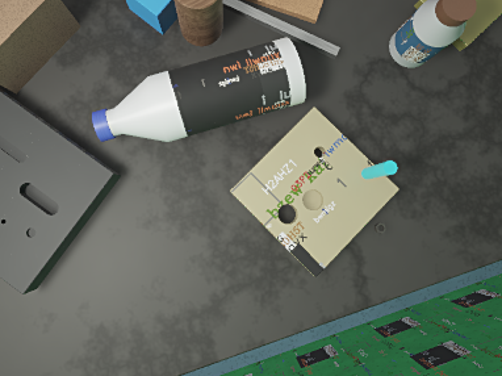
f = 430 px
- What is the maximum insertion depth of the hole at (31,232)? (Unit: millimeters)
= 5
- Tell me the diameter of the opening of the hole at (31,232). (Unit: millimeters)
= 9
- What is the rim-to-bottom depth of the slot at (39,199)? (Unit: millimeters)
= 13
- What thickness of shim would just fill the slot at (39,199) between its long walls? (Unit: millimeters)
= 14
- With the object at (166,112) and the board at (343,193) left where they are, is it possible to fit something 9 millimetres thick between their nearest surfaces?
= Yes
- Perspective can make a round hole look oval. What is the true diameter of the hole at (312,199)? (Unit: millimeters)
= 21
